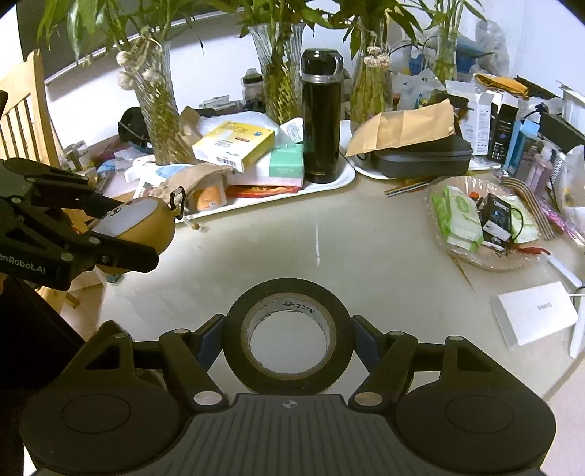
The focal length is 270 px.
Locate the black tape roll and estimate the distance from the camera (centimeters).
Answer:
(289,337), 29.7 centimeters

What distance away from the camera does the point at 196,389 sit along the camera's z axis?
0.192 feet

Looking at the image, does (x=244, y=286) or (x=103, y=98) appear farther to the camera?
(x=103, y=98)

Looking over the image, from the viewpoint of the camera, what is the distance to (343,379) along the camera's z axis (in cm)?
25.7

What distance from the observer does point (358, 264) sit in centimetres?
36.2

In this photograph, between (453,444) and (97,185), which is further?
(97,185)

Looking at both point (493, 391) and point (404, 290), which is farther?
point (404, 290)

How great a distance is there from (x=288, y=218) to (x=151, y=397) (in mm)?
396

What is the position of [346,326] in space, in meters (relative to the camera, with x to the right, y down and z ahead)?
(0.029, 0.036, 0.132)

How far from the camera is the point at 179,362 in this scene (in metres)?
0.072

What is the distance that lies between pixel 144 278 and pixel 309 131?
1.166ft

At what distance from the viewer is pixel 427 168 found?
16.95 inches

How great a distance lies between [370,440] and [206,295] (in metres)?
0.327

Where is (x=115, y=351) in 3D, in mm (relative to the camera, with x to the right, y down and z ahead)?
(-55, 31, 71)

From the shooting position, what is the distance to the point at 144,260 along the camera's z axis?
0.155 metres

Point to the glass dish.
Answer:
(486,253)

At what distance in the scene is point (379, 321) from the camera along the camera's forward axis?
30.1 cm

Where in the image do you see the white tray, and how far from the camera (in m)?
(329, 183), 0.489 m

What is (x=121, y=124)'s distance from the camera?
0.661 m

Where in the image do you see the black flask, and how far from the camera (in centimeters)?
[322,114], 39.7 centimeters

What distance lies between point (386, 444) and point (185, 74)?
112.2 cm
